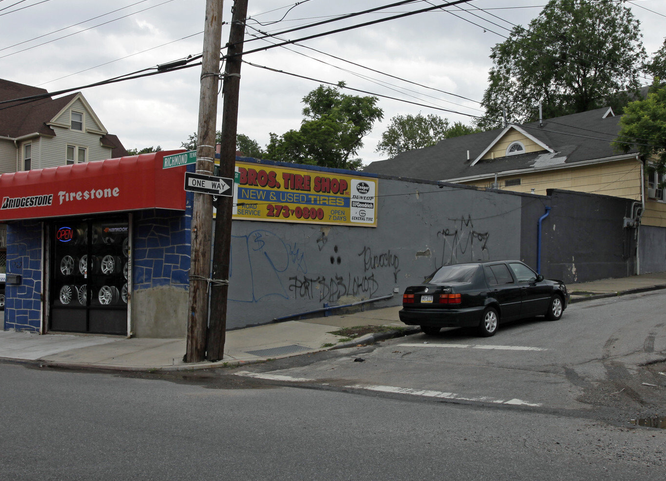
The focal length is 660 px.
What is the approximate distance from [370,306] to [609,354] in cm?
776

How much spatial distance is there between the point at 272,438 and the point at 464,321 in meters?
7.07

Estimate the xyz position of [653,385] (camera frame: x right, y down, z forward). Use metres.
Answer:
(4.02, 1.81, 8.41)

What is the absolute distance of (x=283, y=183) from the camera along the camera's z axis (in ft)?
49.9

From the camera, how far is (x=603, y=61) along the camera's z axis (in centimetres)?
4582

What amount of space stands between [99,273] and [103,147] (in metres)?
24.7

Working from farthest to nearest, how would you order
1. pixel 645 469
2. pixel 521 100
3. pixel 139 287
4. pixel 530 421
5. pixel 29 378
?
pixel 521 100, pixel 139 287, pixel 29 378, pixel 530 421, pixel 645 469

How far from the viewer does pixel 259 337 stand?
13.5 m

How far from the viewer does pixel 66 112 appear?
116 ft

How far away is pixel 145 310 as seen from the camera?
573 inches

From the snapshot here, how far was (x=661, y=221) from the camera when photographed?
96.4ft

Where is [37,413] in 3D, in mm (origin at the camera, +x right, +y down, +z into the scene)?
(-3227, 1884, 7331)

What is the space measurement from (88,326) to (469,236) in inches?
440

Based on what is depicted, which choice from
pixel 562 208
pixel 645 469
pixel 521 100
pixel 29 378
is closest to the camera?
pixel 645 469

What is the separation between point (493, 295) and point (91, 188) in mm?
8926

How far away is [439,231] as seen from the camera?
19421 mm

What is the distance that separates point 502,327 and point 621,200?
1560cm

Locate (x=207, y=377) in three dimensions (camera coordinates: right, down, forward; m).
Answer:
(-1.94, 2.11, 10.37)

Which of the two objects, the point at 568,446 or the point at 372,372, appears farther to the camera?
the point at 372,372

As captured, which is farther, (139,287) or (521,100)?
(521,100)

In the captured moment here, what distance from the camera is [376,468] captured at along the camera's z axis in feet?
17.3

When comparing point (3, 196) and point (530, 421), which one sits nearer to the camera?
point (530, 421)

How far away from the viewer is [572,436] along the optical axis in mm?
6185
